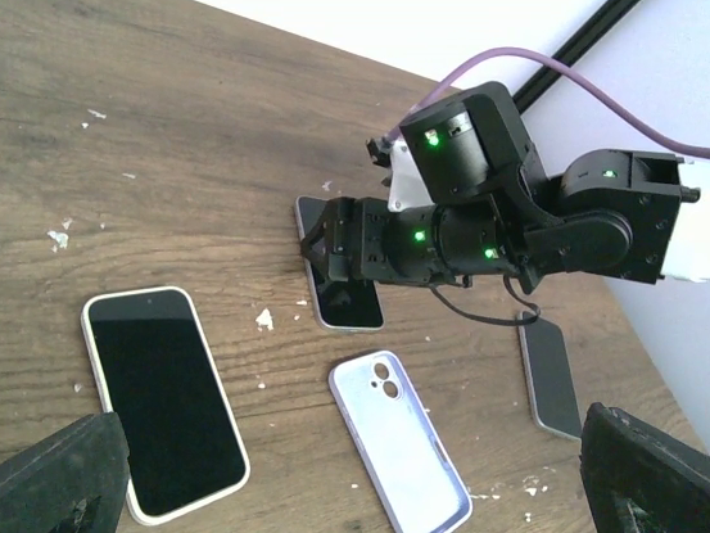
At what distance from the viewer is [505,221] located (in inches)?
12.75

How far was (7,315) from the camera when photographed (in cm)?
31.2

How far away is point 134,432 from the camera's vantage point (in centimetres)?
30.6

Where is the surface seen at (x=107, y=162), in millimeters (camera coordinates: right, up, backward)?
(-208, 87, -416)

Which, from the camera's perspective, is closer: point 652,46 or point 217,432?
point 217,432

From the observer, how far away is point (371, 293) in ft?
1.62

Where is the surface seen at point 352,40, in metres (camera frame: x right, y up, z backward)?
(-0.004, 0.342, -0.751)

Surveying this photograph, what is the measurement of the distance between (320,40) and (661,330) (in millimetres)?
684

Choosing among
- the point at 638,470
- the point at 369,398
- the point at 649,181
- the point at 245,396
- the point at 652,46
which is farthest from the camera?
the point at 652,46

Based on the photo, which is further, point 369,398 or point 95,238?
point 369,398

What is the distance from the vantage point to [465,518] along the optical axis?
400mm

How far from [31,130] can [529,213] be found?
15.05 inches

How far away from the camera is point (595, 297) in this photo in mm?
754

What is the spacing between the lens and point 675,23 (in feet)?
2.55

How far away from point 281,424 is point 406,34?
0.64 metres

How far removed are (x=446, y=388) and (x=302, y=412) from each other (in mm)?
160

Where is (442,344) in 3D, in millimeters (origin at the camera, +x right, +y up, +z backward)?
(89, -80, -516)

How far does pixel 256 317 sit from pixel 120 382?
0.12 m

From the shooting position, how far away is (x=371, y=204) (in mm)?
398

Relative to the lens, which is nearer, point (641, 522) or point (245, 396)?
point (641, 522)

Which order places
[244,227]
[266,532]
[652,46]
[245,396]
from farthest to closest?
[652,46] → [244,227] → [245,396] → [266,532]

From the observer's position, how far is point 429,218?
370mm

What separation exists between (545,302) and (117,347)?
0.53m
